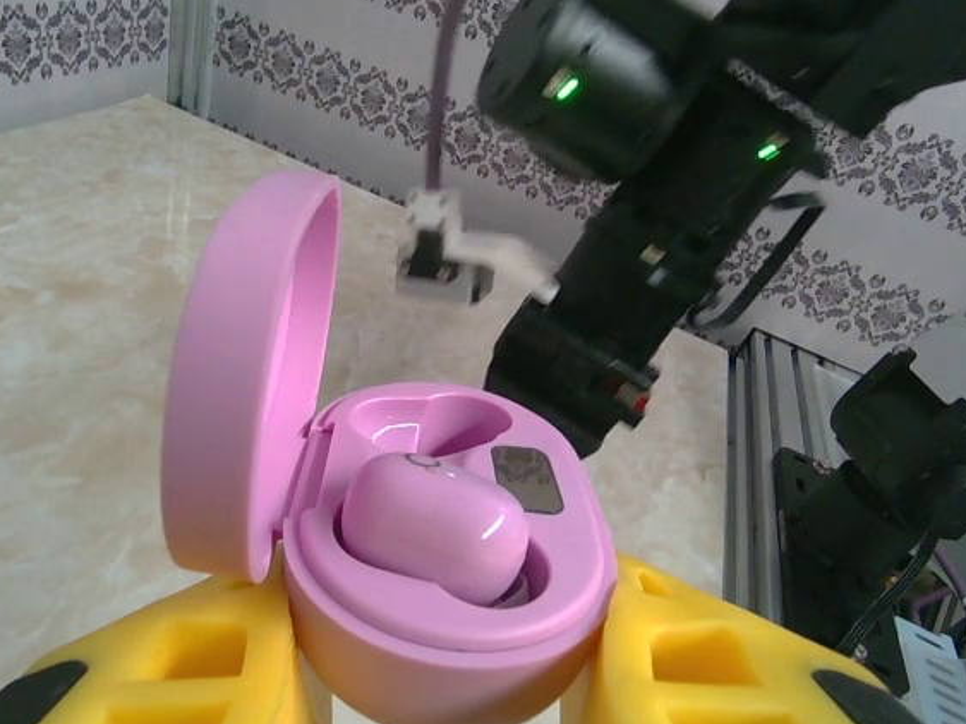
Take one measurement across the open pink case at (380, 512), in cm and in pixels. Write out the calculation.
True size ≈ 5.5 cm
Endpoints: (189, 294), (549, 704)
Size in the image = sqrt((549 - 189)^2 + (704 - 294)^2) = 546 px
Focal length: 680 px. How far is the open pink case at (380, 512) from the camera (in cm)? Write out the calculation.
Distance = focal length * true size / size in the image = 680 * 5.5 / 546 = 6.8 cm
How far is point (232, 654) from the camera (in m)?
0.068
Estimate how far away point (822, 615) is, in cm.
41.4
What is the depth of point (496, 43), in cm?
26.3
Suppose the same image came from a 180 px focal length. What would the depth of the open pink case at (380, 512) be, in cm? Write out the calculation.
Distance = focal length * true size / size in the image = 180 * 5.5 / 546 = 1.8 cm
